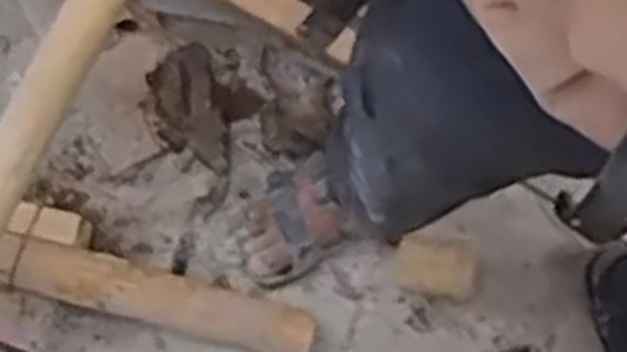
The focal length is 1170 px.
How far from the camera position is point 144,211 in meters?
1.334

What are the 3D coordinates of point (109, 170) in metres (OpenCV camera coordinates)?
(-0.236, -0.006, 1.348)

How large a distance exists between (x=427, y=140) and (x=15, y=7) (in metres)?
0.799

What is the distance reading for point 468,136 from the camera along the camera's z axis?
692mm

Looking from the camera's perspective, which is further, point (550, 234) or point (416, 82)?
point (550, 234)

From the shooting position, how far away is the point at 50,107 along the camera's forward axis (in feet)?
3.629

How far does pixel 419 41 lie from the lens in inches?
24.11

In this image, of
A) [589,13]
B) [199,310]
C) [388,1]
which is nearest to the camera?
[589,13]

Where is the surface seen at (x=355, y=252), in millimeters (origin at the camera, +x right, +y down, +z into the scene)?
(46, 86, 1326)

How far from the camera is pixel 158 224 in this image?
1330 millimetres

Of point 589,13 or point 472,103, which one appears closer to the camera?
point 589,13

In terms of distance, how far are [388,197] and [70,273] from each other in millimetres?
556

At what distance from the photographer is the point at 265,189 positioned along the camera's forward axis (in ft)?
4.350

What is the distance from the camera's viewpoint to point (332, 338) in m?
1.308

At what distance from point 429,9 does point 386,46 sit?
0.048m

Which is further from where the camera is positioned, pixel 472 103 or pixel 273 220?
pixel 273 220

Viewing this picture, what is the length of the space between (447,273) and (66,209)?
427 mm

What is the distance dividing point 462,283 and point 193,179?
32.0 centimetres

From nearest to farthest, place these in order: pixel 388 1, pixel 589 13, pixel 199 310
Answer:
pixel 589 13
pixel 388 1
pixel 199 310

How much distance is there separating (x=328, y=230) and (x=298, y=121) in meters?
0.128

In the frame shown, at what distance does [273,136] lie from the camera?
4.376 feet

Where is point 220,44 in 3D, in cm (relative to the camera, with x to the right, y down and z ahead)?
(-10.8, -15.3, 135.4)

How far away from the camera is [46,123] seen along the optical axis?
1.108m
